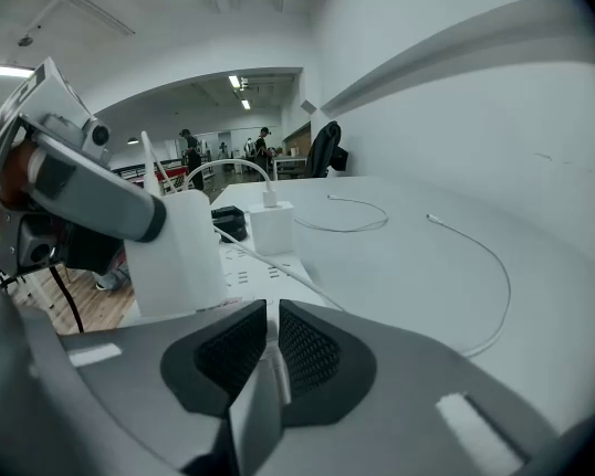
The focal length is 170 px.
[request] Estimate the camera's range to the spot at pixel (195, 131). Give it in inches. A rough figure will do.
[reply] 148 in from the camera.
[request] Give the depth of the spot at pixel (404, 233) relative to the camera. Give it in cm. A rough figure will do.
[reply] The spot at pixel (404, 233) sits about 28 cm away.
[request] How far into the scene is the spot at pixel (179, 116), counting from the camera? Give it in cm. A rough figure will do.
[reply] 335 cm.
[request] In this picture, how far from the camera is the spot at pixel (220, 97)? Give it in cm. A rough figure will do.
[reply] 353 cm from the camera.
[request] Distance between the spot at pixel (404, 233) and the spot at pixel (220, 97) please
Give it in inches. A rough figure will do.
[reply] 226 in or so.
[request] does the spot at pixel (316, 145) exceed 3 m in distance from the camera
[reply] Nope
